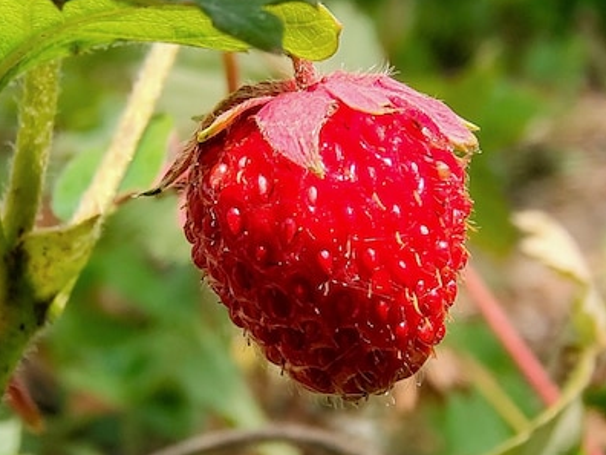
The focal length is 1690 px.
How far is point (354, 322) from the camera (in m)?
0.106
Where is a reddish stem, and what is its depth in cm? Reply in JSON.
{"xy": [540, 380], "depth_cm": 16.3}
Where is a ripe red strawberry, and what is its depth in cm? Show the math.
Pixel: (334, 225)
Opposite edges: (291, 81), (374, 391)
Span in the image = sqrt((374 - 291)^2 + (391 - 81)^2) = 321 px
Real span: about 2.0 cm
Distance from the camera = focal length * real span / span in the image = 1690 * 2.0 / 321 = 10.5 cm
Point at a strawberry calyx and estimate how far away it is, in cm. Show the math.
Pixel: (312, 109)
Opposite edges: (196, 130), (465, 121)
Span in the image = sqrt((465 - 196)^2 + (130 - 121)^2) = 269 px
Real span: about 1.7 cm
Distance from the camera = focal length * real span / span in the image = 1690 * 1.7 / 269 = 10.7 cm
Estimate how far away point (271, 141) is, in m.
0.104
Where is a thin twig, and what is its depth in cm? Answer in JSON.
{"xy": [300, 440], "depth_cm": 15.0}
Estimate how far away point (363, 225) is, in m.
0.105
